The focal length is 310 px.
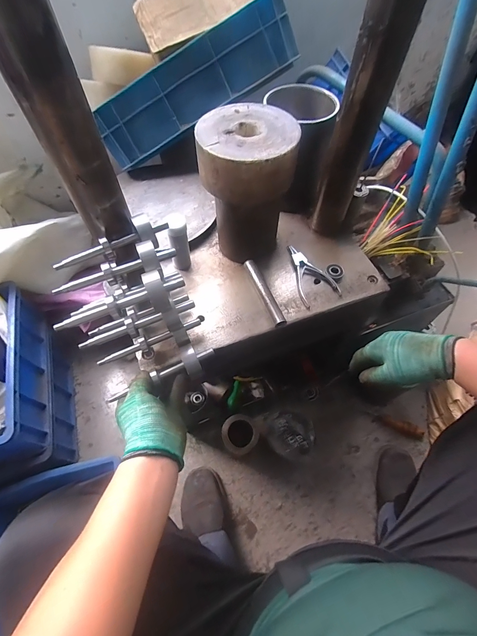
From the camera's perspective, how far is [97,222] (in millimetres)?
424

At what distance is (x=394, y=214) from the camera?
66.5 cm

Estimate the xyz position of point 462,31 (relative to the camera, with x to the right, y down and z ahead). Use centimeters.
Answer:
(32.2, -41.4, 44.3)

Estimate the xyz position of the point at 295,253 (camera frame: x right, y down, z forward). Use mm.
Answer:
(109, -123, 586)

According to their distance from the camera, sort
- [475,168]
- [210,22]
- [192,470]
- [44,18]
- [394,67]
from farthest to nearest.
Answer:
[475,168], [192,470], [210,22], [394,67], [44,18]

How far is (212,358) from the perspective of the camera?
2.898 ft

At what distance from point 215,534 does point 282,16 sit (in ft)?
3.404

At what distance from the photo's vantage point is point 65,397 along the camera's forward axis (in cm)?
86.0

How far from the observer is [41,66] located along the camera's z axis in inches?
10.78

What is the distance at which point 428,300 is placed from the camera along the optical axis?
758 millimetres

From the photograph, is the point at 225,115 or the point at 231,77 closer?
the point at 225,115

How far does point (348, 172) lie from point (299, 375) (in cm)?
55.4

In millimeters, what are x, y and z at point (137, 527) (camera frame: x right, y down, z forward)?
(-102, 211, 310)

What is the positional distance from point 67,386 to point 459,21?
44.04 inches

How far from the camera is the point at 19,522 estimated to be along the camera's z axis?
35.0 cm

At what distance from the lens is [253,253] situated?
1.848ft

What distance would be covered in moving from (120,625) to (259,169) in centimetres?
50.9

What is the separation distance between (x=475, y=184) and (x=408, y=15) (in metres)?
1.260

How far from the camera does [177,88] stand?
1.981ft

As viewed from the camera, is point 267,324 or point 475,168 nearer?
point 267,324

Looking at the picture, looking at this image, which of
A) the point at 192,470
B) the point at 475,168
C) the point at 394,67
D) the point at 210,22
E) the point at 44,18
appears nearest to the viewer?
the point at 44,18

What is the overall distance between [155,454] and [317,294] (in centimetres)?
36.8
